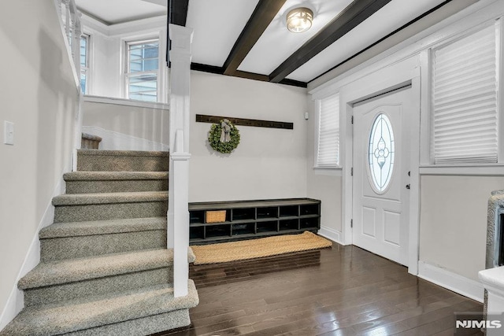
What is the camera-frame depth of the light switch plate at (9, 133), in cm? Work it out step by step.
Edge pixels: (9, 121), (8, 145)
Real span across the line of sight ≈ 11.7 cm
Apparent span = √((9 − 8)² + (145 − 121)²) = 24 px
Focal length ≈ 250 px
Depth = focal length × real span / apparent span = 250 × 11.7 / 24 = 121.9 cm
